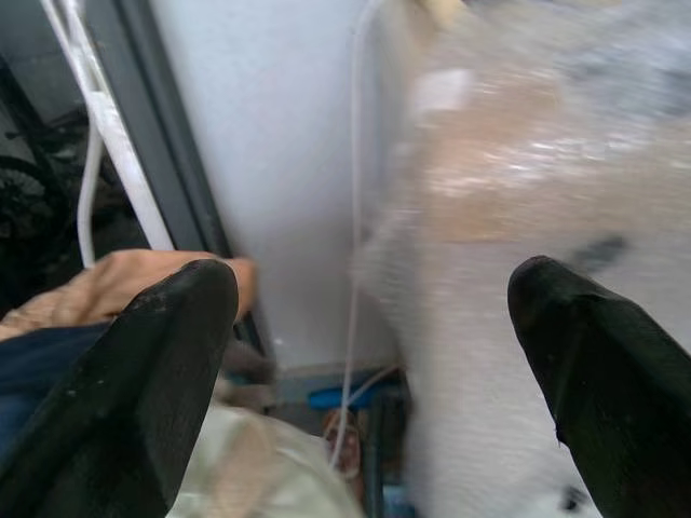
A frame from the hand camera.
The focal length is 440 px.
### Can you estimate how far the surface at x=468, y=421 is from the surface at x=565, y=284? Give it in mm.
263 mm

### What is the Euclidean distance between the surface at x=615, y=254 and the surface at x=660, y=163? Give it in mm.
50 mm

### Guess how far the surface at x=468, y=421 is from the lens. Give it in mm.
318 mm

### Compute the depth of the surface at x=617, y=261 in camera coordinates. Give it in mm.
237 mm

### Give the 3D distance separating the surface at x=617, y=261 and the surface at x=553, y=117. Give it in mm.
85 mm

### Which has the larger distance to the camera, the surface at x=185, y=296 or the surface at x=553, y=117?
the surface at x=553, y=117

